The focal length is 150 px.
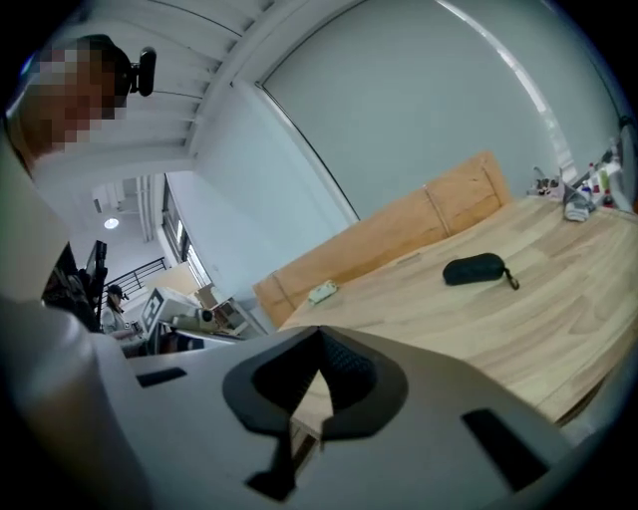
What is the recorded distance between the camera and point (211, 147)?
44.93 inches

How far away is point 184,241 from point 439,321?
4.209m

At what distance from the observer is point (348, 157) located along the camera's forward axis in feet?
2.802

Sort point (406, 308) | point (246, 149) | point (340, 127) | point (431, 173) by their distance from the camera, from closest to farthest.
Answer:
point (406, 308) → point (431, 173) → point (340, 127) → point (246, 149)

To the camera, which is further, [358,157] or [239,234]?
[239,234]

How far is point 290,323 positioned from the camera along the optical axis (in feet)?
2.402

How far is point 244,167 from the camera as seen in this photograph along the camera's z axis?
1.050m

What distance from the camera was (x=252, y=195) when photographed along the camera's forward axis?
1.107 metres

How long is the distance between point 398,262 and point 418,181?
19.86 inches

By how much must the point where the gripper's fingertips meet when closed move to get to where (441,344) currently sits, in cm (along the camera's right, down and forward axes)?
(24.6, 12.9, 11.2)

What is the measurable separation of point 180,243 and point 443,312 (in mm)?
4474

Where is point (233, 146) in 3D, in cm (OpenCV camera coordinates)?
(-72.9, -89.6, 102.6)

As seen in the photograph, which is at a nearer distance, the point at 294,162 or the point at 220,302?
the point at 294,162

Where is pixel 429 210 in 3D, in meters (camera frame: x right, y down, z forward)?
(0.515, -0.192, 0.599)

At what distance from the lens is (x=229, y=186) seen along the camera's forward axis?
3.902ft

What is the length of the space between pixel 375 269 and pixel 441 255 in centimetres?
36.5

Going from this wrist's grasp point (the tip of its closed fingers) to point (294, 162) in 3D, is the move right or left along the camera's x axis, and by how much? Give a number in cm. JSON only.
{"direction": "left", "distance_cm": 14.5}

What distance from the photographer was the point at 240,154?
1.024 meters

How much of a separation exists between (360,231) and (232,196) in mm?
1166

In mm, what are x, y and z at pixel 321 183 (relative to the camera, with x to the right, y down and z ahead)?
(13, -392, 822)

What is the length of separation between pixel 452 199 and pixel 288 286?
1167 mm

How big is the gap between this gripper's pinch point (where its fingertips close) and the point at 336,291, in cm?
73.0

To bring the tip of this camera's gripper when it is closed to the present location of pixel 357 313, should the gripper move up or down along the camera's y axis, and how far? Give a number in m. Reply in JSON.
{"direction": "down", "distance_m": 0.168}

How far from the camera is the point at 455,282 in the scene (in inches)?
12.36

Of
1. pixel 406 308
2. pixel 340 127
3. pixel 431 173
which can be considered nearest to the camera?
pixel 406 308

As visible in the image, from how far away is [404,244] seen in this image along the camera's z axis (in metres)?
0.698
